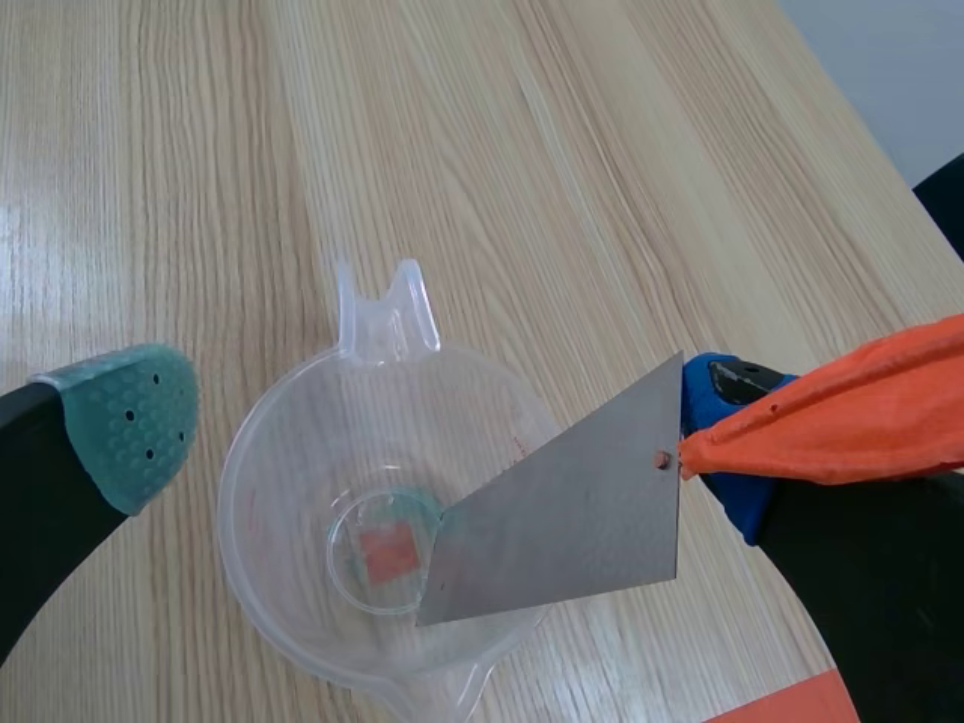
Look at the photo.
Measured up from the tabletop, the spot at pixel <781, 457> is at 18.5cm.
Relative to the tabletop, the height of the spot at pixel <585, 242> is 0.0cm.
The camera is 24.9cm above the tabletop.
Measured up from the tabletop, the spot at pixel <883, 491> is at 19.2cm.
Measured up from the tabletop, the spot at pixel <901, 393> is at 19.9cm.
